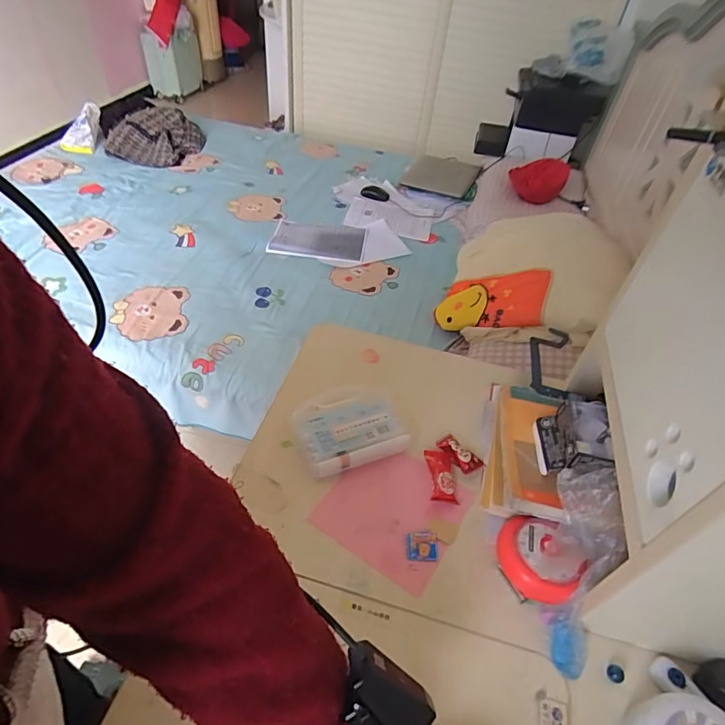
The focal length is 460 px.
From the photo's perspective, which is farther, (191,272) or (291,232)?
(291,232)

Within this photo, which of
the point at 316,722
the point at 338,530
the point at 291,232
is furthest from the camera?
the point at 291,232

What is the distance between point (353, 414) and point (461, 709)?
33.2 cm

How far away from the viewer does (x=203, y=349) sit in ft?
3.631

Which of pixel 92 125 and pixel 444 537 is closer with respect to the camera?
pixel 444 537

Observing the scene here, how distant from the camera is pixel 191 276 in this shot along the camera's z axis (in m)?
1.307

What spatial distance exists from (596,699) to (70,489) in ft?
1.636

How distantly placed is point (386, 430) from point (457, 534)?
0.150 m

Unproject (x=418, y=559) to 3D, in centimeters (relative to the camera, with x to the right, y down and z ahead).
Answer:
(6.2, 21.9, 51.3)

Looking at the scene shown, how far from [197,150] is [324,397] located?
1504mm

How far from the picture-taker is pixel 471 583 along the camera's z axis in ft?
1.641

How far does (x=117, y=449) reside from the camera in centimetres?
21.2

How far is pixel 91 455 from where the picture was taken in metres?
0.201

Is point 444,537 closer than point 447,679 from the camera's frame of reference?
No

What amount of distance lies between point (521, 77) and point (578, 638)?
7.327 ft

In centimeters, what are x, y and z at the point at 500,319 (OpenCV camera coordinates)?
(32.6, -10.2, 108.7)

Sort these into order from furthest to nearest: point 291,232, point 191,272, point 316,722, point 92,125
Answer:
point 92,125 > point 291,232 > point 191,272 > point 316,722

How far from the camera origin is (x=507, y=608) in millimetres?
485

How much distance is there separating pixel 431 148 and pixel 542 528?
2.347 meters

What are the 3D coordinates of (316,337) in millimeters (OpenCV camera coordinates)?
(-75, -41, 751)

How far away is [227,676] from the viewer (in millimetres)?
260

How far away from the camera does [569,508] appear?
0.494m

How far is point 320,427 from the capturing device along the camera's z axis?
0.589 meters
